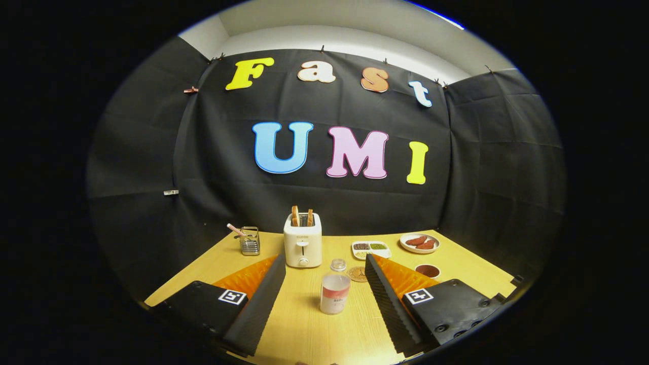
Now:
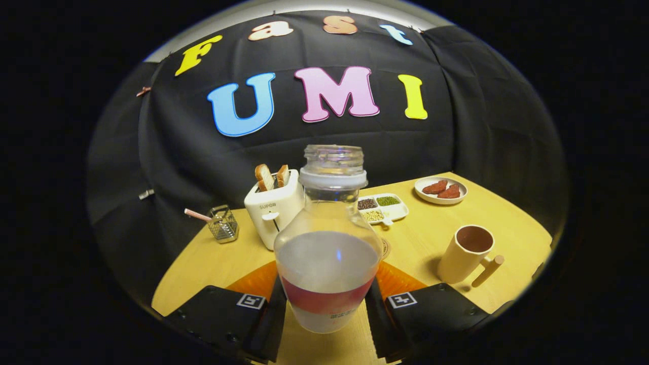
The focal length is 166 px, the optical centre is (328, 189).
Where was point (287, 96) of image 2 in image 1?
[319, 149]
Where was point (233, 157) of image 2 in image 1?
[263, 189]
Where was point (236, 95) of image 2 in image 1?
[277, 135]
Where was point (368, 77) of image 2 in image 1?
[385, 143]
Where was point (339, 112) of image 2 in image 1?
[355, 172]
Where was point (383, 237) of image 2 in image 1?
hidden
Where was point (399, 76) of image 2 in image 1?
[410, 143]
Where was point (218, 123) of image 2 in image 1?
[257, 156]
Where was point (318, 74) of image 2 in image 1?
[346, 135]
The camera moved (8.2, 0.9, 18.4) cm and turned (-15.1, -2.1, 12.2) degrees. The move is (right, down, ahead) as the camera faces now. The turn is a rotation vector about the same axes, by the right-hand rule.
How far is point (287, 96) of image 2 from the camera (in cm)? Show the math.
Match in image 1: (319, 149)
Lens distortion: too large to triangulate
Depth by eye ≈ 55.8 cm
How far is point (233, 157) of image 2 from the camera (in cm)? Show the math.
Match in image 1: (263, 189)
Lens distortion: too large to triangulate
Depth by eye ≈ 59.9 cm
